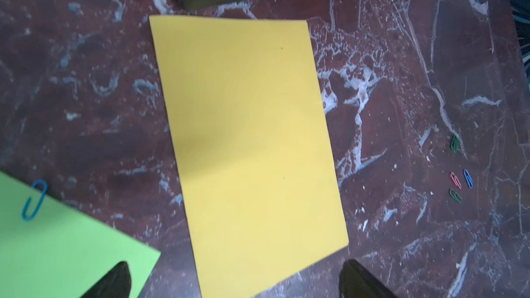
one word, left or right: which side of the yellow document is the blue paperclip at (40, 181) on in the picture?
Left.

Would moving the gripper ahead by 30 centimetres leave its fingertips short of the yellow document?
No.

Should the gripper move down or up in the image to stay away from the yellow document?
Down.

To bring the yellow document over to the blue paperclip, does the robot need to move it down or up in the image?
Down.

